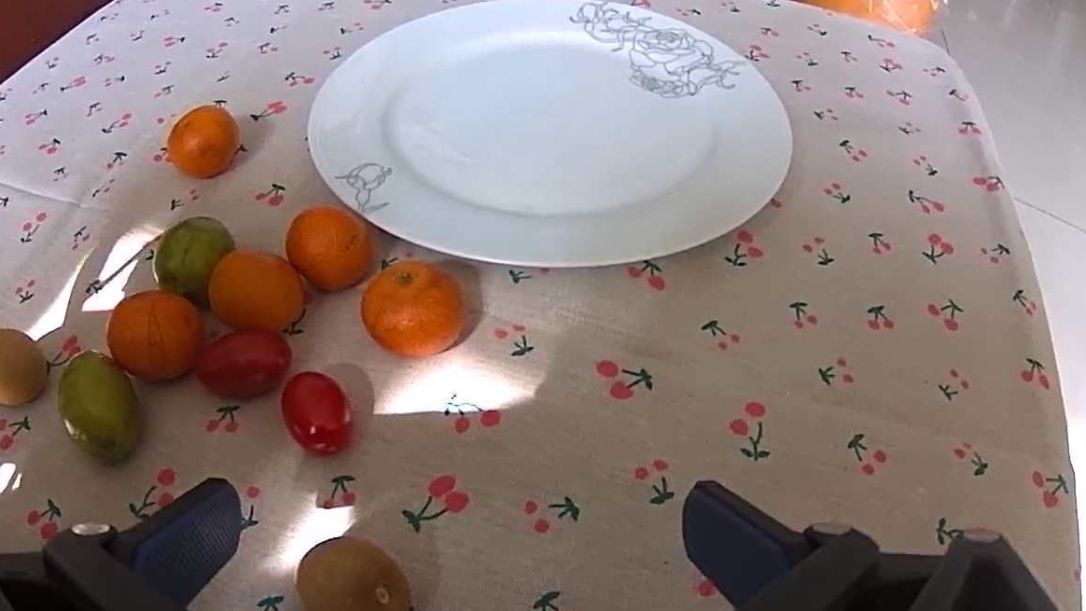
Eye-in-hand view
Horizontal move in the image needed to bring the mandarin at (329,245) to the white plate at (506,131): right.
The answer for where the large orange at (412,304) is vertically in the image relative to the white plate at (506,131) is down.
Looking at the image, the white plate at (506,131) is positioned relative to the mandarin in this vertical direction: up.
